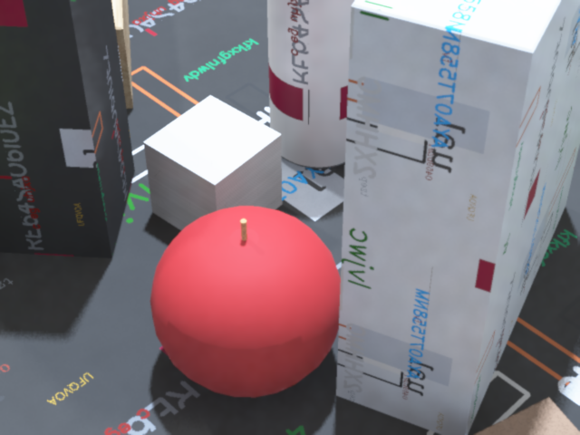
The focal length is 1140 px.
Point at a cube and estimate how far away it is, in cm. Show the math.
Pixel: (212, 164)
Edges: (147, 173), (280, 144)
Apparent span = sqrt((280 - 147)**2 + (173 - 144)**2) = 136 px
True span ~ 6.9 cm
Distance = focal length * true span / apparent span = 1140 * 6.9 / 136 = 57.8 cm
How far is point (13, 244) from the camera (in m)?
0.57
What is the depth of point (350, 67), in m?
0.38
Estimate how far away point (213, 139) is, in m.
0.56
